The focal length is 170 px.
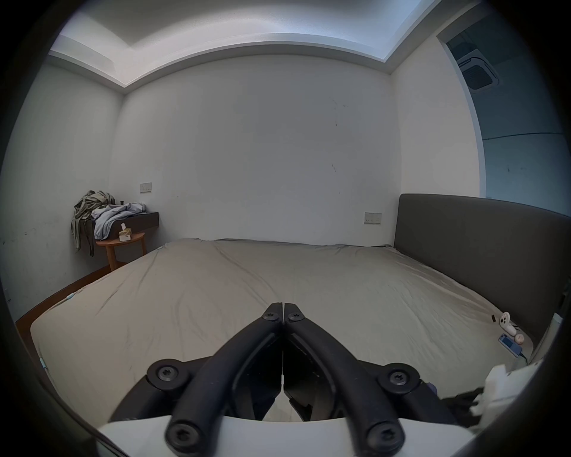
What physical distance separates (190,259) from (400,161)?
1882 mm

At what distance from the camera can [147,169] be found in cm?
126.6

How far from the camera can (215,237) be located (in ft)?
4.598

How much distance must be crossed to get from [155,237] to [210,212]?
2.368ft

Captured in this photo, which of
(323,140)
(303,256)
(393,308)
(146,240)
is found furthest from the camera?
(146,240)

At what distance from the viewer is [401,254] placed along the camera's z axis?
1.174 m

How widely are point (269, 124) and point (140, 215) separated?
4.369ft

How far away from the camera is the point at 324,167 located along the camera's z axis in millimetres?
1292

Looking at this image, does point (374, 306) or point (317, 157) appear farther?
point (317, 157)

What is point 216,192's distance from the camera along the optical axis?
132.7cm

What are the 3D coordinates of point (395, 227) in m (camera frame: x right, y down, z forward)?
(1.013, -0.019, 1.364)

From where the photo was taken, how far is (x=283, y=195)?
52.66 inches

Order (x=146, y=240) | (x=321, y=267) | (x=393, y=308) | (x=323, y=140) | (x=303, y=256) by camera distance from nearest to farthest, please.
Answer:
(x=393, y=308), (x=321, y=267), (x=303, y=256), (x=323, y=140), (x=146, y=240)

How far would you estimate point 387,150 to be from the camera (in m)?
1.247

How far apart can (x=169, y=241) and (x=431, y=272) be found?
2.151 m

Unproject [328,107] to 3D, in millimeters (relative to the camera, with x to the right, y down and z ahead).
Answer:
(366, -1056, 1188)

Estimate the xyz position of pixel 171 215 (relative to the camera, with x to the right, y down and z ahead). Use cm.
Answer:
(-107.1, -13.1, 135.8)

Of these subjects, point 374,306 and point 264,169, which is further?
point 264,169

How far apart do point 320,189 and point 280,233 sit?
0.481 metres

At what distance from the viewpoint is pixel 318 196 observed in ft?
4.389

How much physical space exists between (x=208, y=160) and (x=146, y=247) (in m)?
1.142

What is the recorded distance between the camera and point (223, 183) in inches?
51.75
